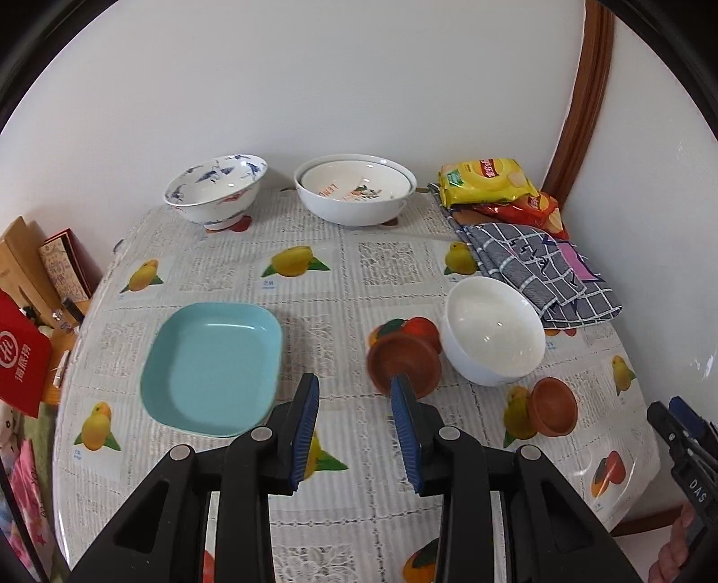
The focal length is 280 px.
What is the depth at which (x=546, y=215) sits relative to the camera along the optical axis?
16.15 inches

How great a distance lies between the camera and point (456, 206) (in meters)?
0.477

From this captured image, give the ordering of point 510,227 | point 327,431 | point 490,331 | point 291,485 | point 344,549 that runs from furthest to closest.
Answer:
1. point 510,227
2. point 490,331
3. point 327,431
4. point 344,549
5. point 291,485

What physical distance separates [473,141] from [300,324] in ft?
1.704

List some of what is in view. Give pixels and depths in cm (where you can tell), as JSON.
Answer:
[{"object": "red bag", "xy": [20, 354]}, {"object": "white bowl", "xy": [355, 189], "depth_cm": 47.6}]

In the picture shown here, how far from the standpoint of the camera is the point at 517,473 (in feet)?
0.194

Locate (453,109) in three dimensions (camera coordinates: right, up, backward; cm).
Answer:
(19.8, 40.4, -41.3)

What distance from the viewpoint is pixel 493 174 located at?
41.3cm

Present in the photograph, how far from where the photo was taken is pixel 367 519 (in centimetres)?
18.8

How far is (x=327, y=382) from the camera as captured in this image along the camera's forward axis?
268 millimetres

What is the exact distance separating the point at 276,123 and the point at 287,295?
340mm

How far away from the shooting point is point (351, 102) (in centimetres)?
39.4

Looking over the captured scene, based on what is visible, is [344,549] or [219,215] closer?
[344,549]

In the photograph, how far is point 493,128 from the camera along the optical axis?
17.41 inches

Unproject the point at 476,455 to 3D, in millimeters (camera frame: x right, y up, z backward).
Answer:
(35, -41, -66)

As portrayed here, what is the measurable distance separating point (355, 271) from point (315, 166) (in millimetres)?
231

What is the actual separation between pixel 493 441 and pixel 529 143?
64.1cm

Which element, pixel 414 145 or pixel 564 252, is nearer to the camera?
pixel 564 252
